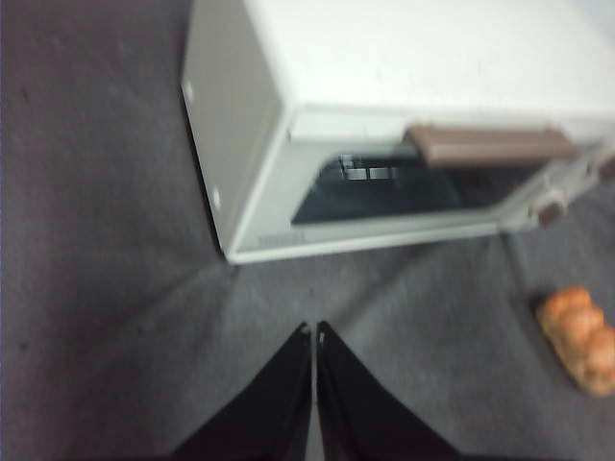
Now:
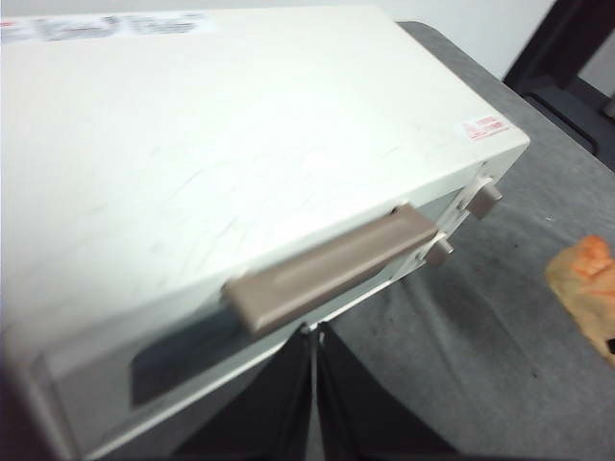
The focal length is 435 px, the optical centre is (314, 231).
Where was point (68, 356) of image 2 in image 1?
[306, 124]
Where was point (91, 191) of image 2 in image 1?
[337, 25]
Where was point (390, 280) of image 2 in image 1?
[496, 226]
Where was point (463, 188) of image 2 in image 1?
[600, 144]
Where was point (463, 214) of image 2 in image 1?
[590, 178]
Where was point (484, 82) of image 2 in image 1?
out of view
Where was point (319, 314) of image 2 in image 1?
[432, 225]
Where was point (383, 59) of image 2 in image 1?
[559, 14]
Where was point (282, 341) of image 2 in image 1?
[395, 237]
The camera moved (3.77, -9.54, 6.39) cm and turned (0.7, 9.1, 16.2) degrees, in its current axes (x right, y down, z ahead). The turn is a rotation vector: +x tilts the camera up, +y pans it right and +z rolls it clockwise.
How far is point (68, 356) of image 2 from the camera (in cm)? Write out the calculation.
In image 1: (306, 124)
Lens distortion: small
Without the rotation = (306, 124) rotated by (-0.7, -9.1, -16.2) degrees = (208, 144)
Disparity in y = 144 − 356 = -212 px
Pixels from centre = 144 − 231 = -87 px
Depth = (focal length × move down − pixels from centre × move ahead) ÷ disparity = (435 × (-9.54) − (-87) × 6.39) ÷ (-212) = (-4149.9 − (-555.93)) ÷ (-212) = -3593.97 ÷ (-212) = 17.0 cm
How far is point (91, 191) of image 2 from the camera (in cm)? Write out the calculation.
In image 1: (337, 25)
Lens distortion: small
Without the rotation = (337, 25) rotated by (-0.7, -9.1, -16.2) degrees = (210, 40)
Disparity in y = 40 − 191 = -151 px
Pixels from centre = 40 − 231 = -191 px
Depth = (focal length × move down − pixels from centre × move ahead) ÷ disparity = (435 × (-9.54) − (-191) × 6.39) ÷ (-151) = (-4149.9 − (-1220.49)) ÷ (-151) = -2929.41 ÷ (-151) = 19.4 cm
